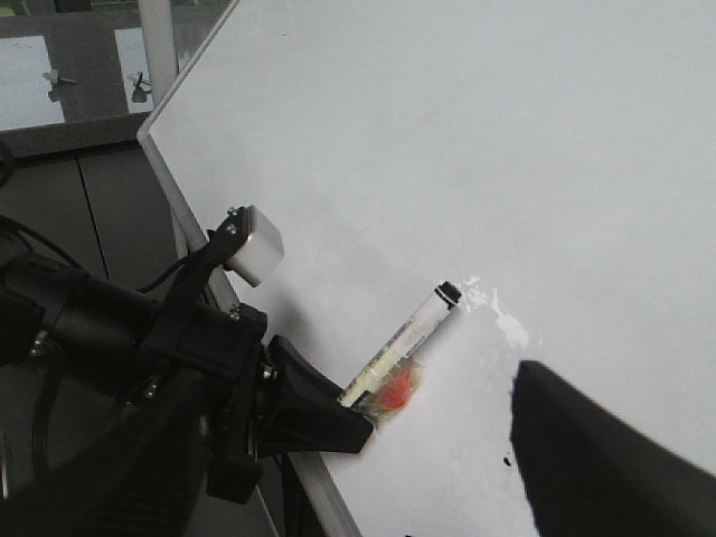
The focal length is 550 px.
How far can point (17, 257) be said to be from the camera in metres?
0.284

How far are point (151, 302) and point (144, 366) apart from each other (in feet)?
0.125

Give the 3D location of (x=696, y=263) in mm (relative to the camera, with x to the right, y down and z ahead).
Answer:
(157, 3, 260)

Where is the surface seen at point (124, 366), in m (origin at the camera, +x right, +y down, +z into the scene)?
(-0.121, 0.056, 0.282)

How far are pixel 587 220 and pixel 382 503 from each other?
19.8 centimetres

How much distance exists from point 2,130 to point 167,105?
22.1 centimetres

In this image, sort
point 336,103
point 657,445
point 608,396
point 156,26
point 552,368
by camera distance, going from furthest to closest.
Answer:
point 156,26 → point 336,103 → point 552,368 → point 608,396 → point 657,445

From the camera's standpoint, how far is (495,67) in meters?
0.386

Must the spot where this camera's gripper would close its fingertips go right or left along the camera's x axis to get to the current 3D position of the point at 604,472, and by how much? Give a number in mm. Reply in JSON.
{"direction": "right", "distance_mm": 33}

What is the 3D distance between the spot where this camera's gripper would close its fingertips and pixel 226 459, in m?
0.156

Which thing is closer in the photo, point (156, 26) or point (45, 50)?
point (156, 26)

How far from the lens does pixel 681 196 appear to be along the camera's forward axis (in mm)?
275

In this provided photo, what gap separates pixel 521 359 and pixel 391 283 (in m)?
0.110

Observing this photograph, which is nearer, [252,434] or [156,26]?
[252,434]

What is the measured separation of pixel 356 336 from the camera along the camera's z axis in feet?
1.239

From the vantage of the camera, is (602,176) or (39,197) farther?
(39,197)

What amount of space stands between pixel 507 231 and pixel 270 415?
0.174 meters

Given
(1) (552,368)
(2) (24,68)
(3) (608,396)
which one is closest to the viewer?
(3) (608,396)

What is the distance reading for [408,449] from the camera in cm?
32.0

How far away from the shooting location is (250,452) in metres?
0.257

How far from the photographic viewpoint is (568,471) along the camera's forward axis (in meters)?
0.090

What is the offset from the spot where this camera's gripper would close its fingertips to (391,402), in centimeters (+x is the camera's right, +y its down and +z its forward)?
(1.6, 5.5, 20.9)

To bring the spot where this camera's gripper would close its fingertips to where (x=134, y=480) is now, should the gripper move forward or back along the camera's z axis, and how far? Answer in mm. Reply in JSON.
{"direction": "back", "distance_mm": 38}

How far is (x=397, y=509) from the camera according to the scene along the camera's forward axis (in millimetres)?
311

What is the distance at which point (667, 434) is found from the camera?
24.3 centimetres

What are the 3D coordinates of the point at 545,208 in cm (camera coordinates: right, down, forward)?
(10.7, -2.8, 32.1)

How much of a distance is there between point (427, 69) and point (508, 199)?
149mm
